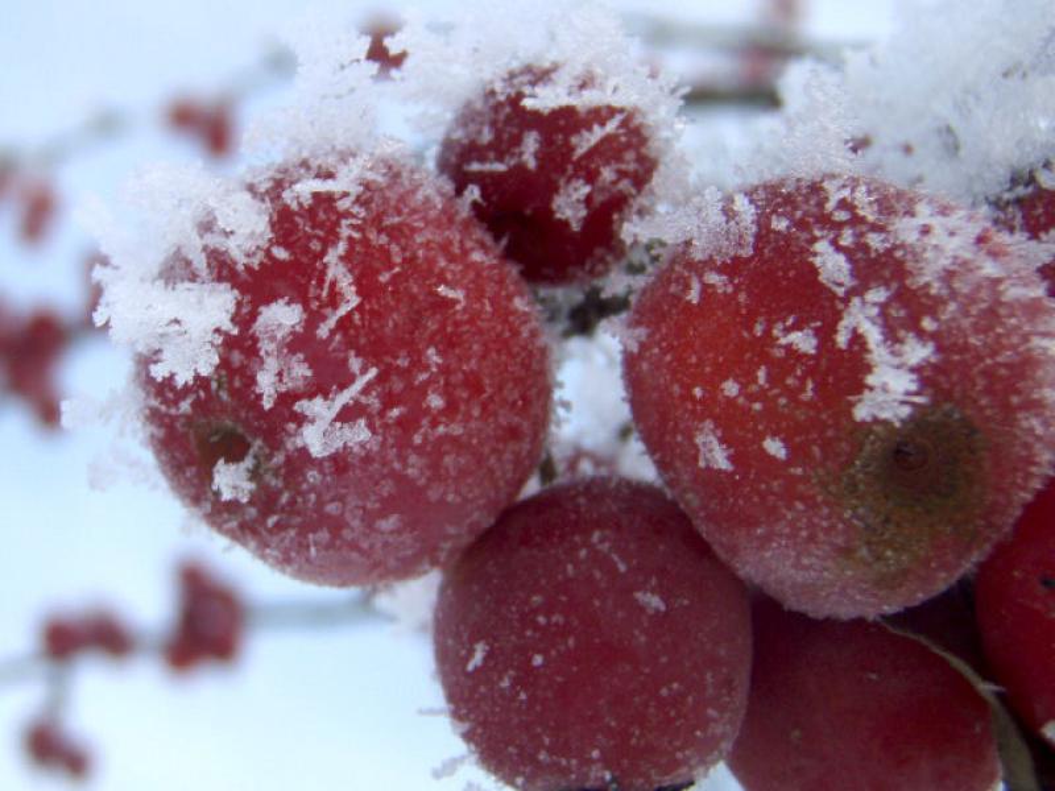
Can the hand, opened 2.7 centimeters, get around the out-of-focus red cluster @ [205, 620]?
yes
Need depth of the out-of-focus red cluster @ [205, 620] from the camera.
~25.6 centimeters
